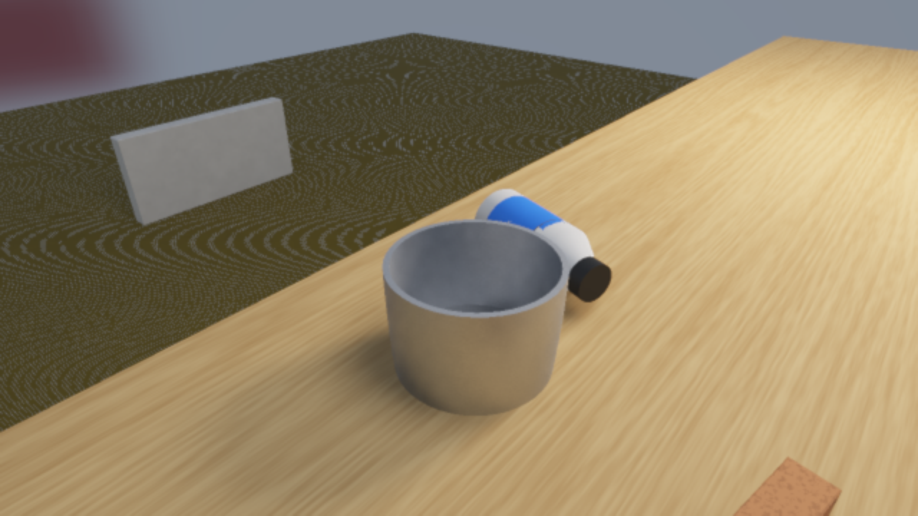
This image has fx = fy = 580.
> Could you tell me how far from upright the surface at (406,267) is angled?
1 deg
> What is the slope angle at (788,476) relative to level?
0 deg
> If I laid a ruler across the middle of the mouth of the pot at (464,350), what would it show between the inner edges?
100 mm
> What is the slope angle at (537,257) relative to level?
89 deg
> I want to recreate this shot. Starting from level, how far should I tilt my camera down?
31 deg
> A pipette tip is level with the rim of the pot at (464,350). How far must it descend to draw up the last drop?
65 mm
